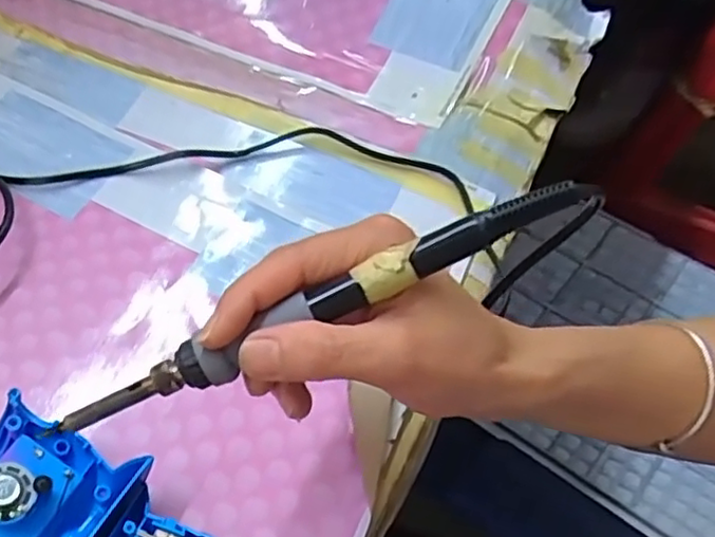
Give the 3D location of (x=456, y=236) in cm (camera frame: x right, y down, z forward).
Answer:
(3.0, -0.9, 24.6)

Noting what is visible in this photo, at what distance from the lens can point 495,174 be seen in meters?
0.474

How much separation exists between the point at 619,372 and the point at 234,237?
0.216 metres

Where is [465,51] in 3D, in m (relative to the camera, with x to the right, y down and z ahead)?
(0.066, -0.146, 0.520)

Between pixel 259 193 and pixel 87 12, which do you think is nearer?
pixel 259 193

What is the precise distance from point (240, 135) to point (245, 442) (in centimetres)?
21.3

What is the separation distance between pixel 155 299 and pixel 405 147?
0.191 metres

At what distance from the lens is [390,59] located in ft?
1.692

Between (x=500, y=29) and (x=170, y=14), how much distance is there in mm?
238

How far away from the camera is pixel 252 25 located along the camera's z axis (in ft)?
1.665

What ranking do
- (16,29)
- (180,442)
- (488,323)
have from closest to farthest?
(488,323) → (180,442) → (16,29)

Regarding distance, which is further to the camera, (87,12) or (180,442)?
(87,12)

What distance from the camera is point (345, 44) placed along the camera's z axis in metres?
0.521

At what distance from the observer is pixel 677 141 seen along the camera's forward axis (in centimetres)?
117.2

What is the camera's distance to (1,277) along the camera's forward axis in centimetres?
36.6

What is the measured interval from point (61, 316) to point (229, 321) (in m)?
0.173

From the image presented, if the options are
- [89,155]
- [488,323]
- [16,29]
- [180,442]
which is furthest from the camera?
[16,29]

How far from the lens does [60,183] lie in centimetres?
41.2

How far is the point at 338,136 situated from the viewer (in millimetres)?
457

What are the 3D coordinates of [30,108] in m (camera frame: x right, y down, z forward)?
(-0.226, -0.110, 0.444)

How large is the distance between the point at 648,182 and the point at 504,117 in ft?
2.589

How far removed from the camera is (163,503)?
0.306 meters

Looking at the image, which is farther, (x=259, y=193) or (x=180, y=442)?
(x=259, y=193)
